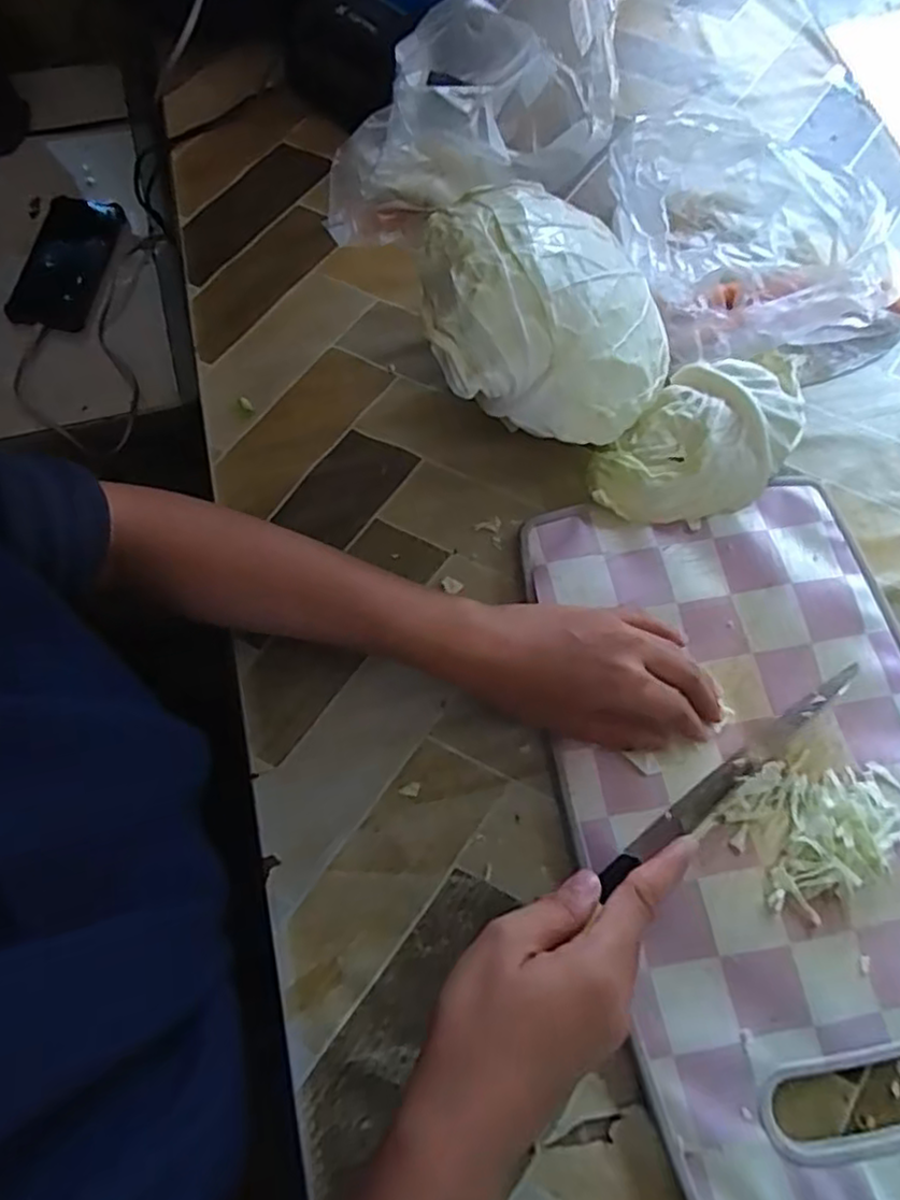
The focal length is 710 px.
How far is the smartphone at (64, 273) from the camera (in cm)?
74.8
